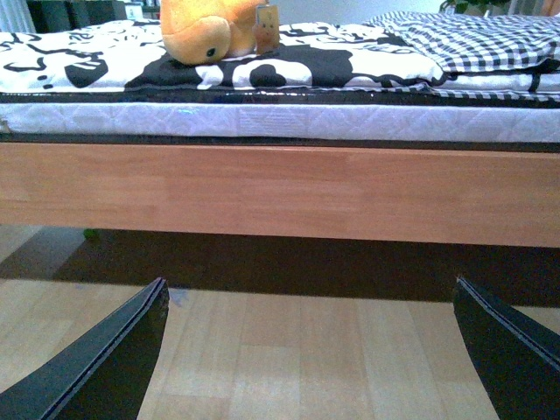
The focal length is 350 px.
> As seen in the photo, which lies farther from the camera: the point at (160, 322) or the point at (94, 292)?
point at (94, 292)
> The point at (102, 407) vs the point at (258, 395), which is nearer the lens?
point at (102, 407)
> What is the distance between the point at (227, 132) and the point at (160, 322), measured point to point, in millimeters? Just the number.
488
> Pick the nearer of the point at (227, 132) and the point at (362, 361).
point at (227, 132)
